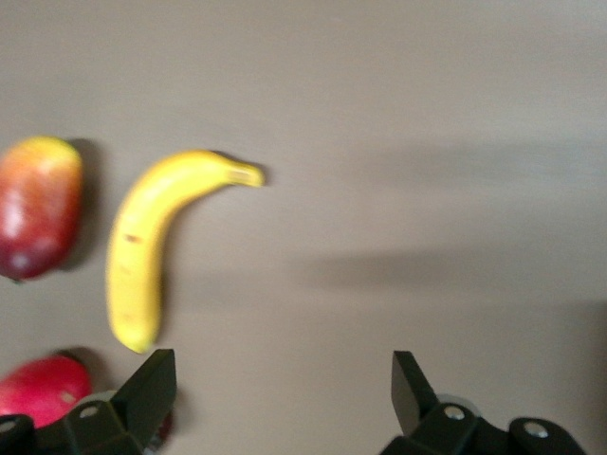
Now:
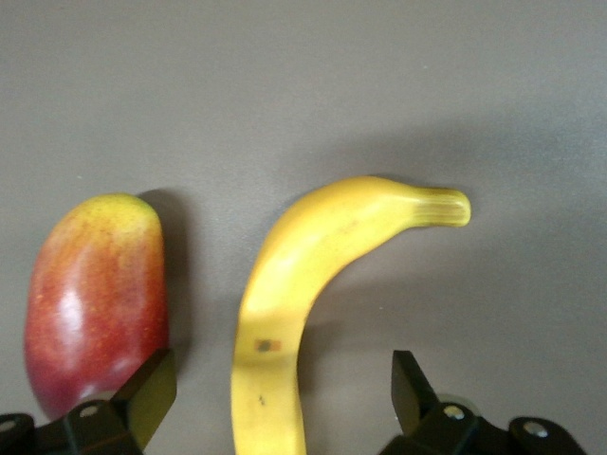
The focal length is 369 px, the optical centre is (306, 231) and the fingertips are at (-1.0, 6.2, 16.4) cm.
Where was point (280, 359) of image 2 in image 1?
[140, 248]
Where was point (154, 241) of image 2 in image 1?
[74, 170]
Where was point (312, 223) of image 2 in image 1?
[166, 173]
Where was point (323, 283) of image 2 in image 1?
[173, 209]
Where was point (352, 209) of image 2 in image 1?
[190, 169]
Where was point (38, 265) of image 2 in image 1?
out of view
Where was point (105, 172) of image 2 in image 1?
[47, 119]
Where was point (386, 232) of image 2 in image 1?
[210, 184]
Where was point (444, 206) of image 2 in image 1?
[244, 174]
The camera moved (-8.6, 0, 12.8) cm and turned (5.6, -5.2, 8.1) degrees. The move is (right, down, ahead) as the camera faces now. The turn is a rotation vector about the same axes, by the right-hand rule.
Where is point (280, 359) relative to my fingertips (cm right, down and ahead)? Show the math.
Same point in image 1: (140, 248)
Lens distortion: small
With the camera's turn undone = (140, 248) rotated by (-5.6, 5.2, -8.1) degrees = (183, 304)
Shift in x = 183 − 280 = -97 px
Pixels from centre = 183 − 306 = -123 px
Depth = (focal length × move right − pixels from centre × move ahead) / shift = (369 × (-8.6) − (-123) × 12.8) / (-97) = (-3173.4 − (-1574.4)) / (-97) = -1599 / (-97) = 16.5 cm
Right of the camera = (x − centre x) × depth / focal length = (280 − 306) × 16.5 / 369 = -1.2 cm
Down from the camera = (y − centre y) × depth / focal length = (359 − 231) × 16.5 / 369 = 5.7 cm
Offset = (right, down, depth) − fingertips = (-1.2, 5.7, 16.5) − (-1.0, 6.2, 16.4) = (-0.2, -0.5, 0.1) cm
Between the fingers? yes
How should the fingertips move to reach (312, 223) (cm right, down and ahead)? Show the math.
Same point in image 1: (166, 173)
Lens distortion: small
With the camera's turn undone = (166, 173) rotated by (-5.6, 5.2, -8.1) degrees = (200, 228)
Shift in x = 200 − 312 = -112 px
Pixels from centre = 200 − 306 = -106 px
Depth = (focal length × move right − pixels from centre × move ahead) / shift = (369 × (-8.6) − (-106) × 12.8) / (-112) = (-3173.4 − (-1356.8)) / (-112) = -1816.6 / (-112) = 16.2 cm
Right of the camera = (x − centre x) × depth / focal length = (312 − 306) × 16.2 / 369 = 0.3 cm
Down from the camera = (y − centre y) × depth / focal length = (223 − 231) × 16.2 / 369 = -0.4 cm
Offset = (right, down, depth) − fingertips = (0.3, -0.4, 16.2) − (-1.0, 6.2, 16.4) = (1.3, -6.6, -0.2) cm
Between the fingers? no
